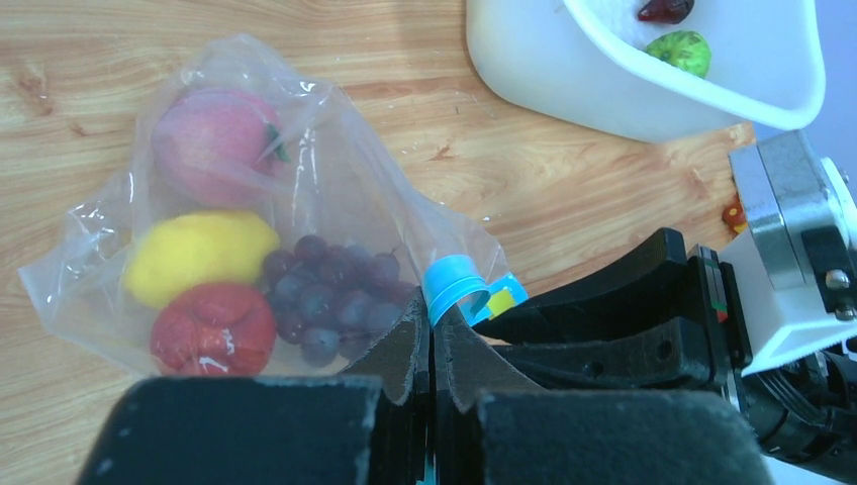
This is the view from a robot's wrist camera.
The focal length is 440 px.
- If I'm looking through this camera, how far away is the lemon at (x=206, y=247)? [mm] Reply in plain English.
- The distance from the camera to the lemon at (x=206, y=247) is 240 mm.
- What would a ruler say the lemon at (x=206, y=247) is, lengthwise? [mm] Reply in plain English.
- Tip to tip, the lemon at (x=206, y=247) measures about 84 mm.
